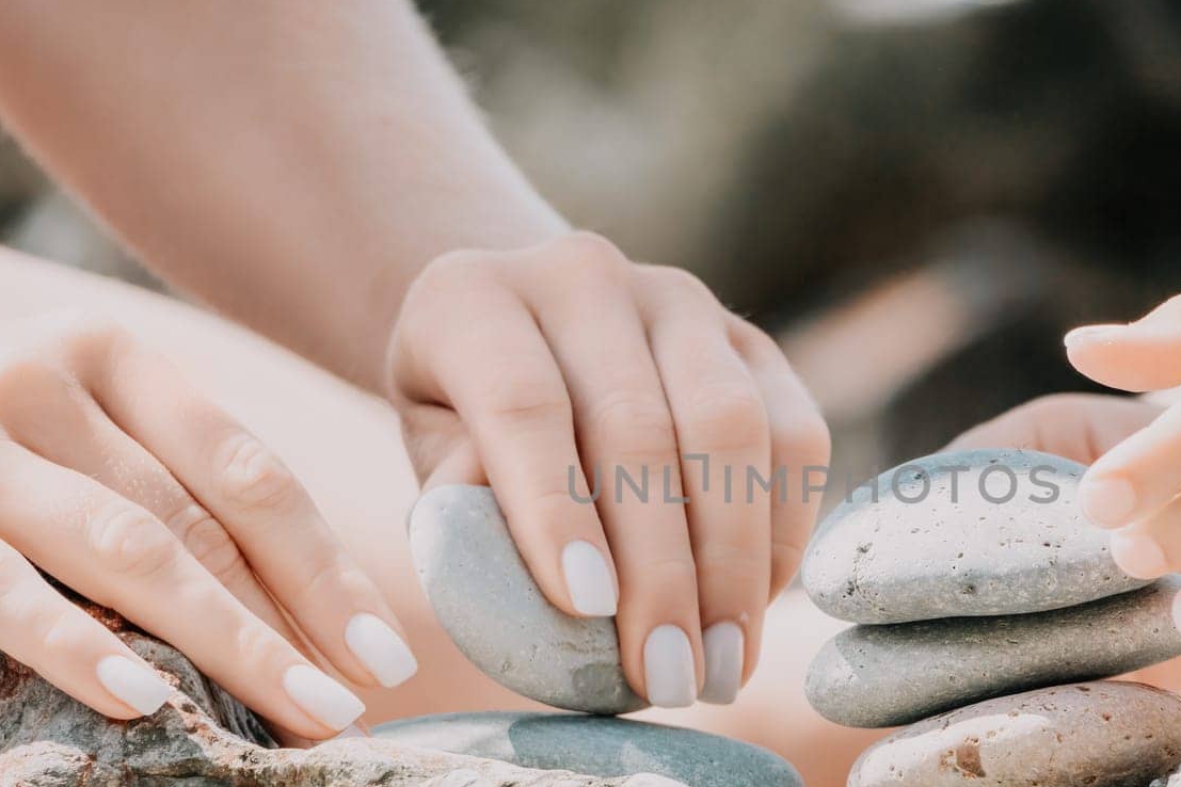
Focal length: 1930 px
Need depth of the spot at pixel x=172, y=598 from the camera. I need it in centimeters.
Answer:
35.2
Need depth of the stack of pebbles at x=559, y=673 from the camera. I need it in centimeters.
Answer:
38.5
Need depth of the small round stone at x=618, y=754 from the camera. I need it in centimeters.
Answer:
37.2
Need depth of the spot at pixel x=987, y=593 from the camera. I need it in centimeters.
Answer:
35.5
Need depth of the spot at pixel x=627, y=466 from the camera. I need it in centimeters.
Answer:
40.1
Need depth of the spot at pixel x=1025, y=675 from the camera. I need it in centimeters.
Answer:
36.9
